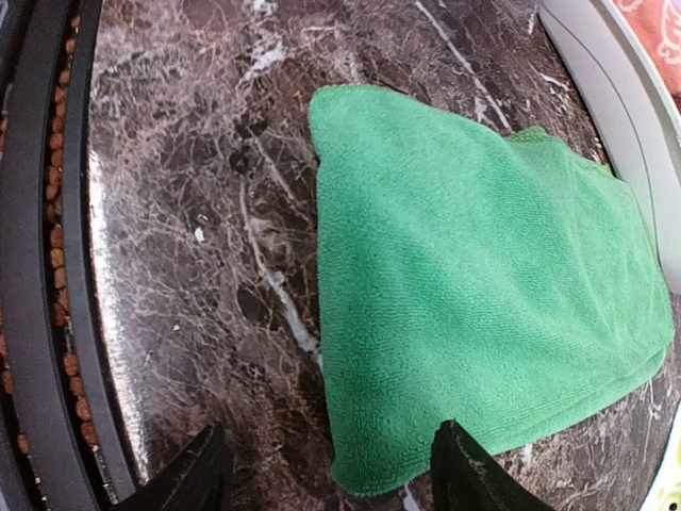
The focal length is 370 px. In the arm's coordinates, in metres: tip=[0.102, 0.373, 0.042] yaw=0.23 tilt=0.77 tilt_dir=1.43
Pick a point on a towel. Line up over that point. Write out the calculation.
Towel: at (370, 452)
Going straight down, the gripper lands at: (303, 422)
Gap right in the image ≈ 0.019 m
Gap up in the image ≈ -0.010 m
Image right, in the arm's axes = (cos(yaw), sin(yaw)) = (cos(0.23), sin(0.23)) = (0.974, 0.228)
Image up, in the arm's axes = (-sin(yaw), cos(yaw)) = (-0.228, 0.974)
Move = gap right × image right + gap up × image up = 0.019 × (0.974, 0.228) + (-0.010) × (-0.228, 0.974) = (0.021, -0.005) m
Target = tip + move = (0.102, 0.373) + (0.021, -0.005) = (0.123, 0.368) m
Distance to move = √(0.021² + (-0.005)²) = 0.022 m
Lined up to begin with (within 0.02 m)? 0.022 ≥ 0.02, so no
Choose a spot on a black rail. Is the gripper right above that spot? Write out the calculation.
Black rail: at (43, 267)
Going straight down, the gripper lands at: (303, 422)
Gap right in the image ≈ -0.098 m
Gap up in the image ≈ 0.049 m
Image right, in the arm's axes = (cos(yaw), sin(yaw)) = (cos(0.23), sin(0.23)) = (0.974, 0.228)
Image up, in the arm's axes = (-sin(yaw), cos(yaw)) = (-0.228, 0.974)
Move = gap right × image right + gap up × image up = -0.098 × (0.974, 0.228) + 0.049 × (-0.228, 0.974) = (-0.107, 0.025) m
Target = tip + move = (0.102, 0.373) + (-0.107, 0.025) = (-0.005, 0.398) m
Distance to move = √((-0.107)² + 0.025²) = 0.110 m
Lined up (within 0.02 m)? 0.110 ≥ 0.02, so no
